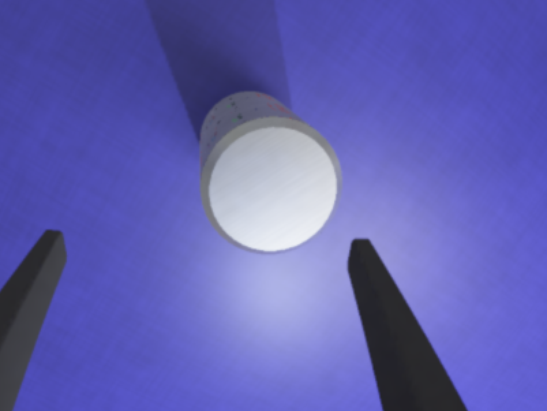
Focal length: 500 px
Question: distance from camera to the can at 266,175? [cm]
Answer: approximately 22.1 cm

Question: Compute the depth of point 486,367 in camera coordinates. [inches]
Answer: approximately 17.4 in

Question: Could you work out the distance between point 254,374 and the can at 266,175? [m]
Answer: approximately 0.239 m

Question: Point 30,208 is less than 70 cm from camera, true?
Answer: yes

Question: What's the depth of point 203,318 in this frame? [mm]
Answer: approximately 378 mm

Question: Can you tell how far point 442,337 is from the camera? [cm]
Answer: approximately 41.9 cm

